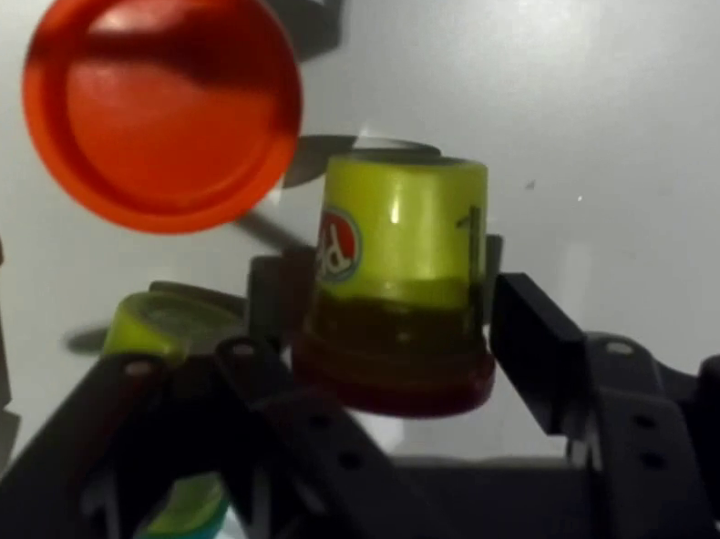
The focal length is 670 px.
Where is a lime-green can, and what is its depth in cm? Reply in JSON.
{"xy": [402, 234], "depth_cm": 14.6}
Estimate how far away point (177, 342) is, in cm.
15.8
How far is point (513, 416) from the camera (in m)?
0.205
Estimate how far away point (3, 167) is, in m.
0.181
